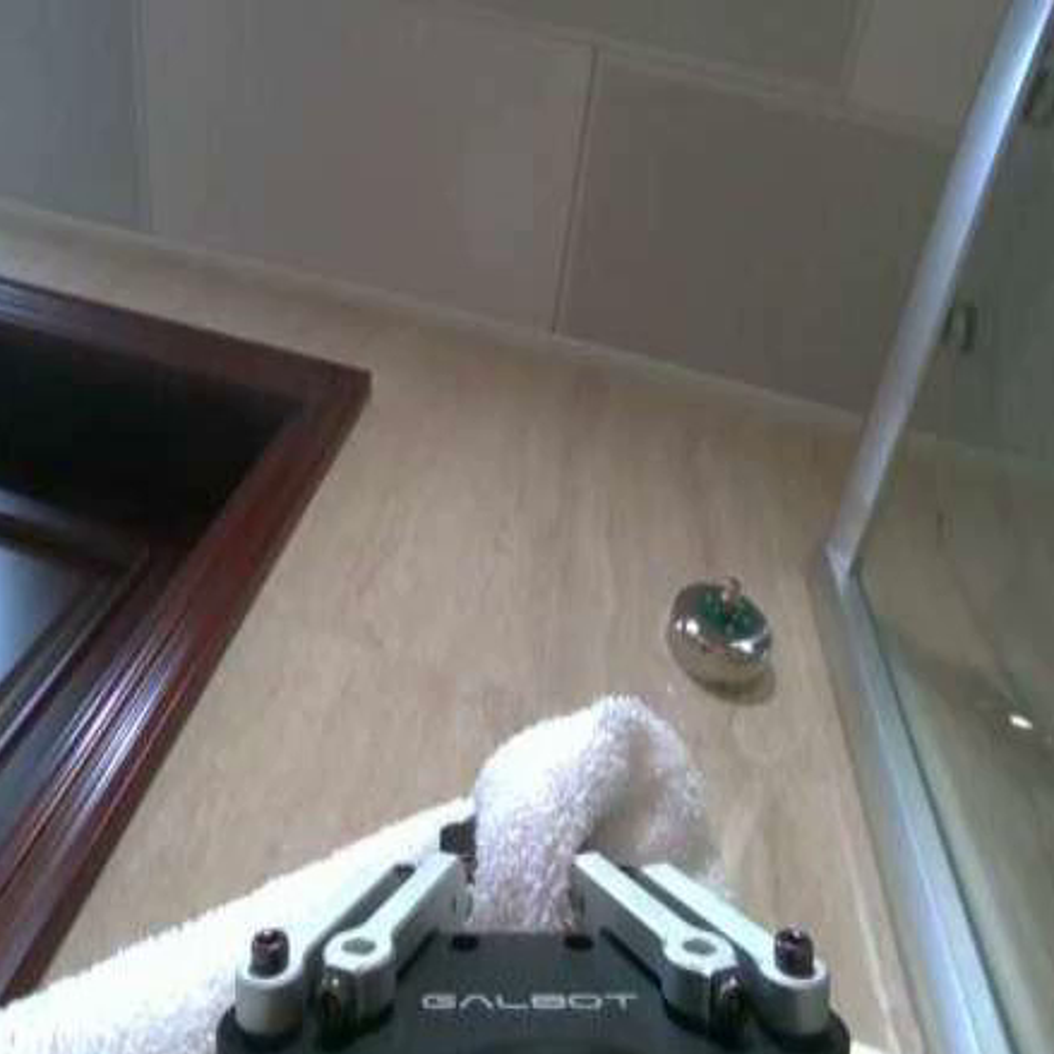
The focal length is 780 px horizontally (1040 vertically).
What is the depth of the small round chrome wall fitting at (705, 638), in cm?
64.9
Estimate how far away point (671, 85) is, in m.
0.91
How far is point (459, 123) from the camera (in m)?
0.97
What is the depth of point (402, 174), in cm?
100.4
